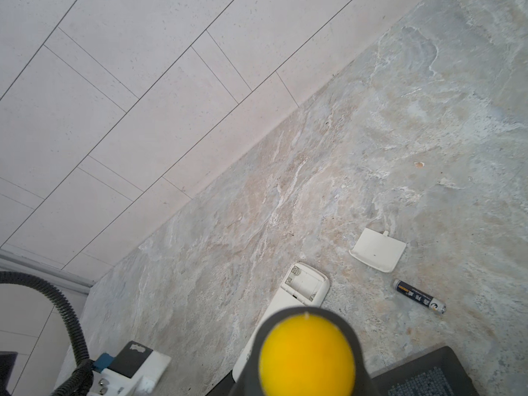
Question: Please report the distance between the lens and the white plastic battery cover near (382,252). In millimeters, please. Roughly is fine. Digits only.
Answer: 254

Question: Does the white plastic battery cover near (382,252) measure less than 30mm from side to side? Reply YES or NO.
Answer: NO

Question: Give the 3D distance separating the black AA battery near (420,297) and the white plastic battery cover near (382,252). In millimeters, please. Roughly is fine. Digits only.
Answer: 56

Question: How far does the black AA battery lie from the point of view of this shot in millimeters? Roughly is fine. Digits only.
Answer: 207

